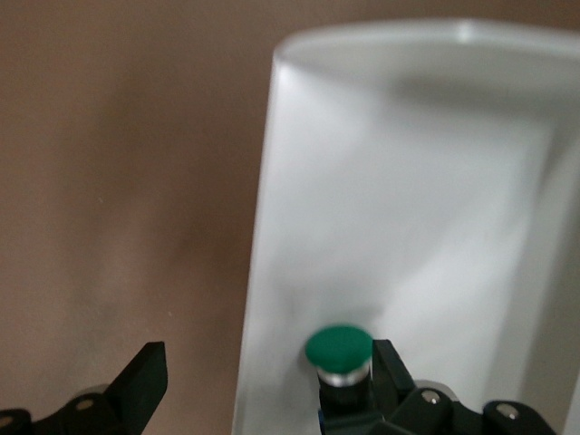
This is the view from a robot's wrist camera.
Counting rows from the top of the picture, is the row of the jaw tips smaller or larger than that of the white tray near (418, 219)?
larger
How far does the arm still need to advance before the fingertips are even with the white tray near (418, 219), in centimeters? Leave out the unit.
6.2
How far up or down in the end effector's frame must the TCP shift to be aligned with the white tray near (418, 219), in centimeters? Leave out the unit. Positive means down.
-5.2
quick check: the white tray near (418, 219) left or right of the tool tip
right
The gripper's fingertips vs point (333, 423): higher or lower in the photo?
higher
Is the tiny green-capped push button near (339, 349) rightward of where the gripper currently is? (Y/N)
Y
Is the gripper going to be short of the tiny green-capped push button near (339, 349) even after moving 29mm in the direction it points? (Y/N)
Y
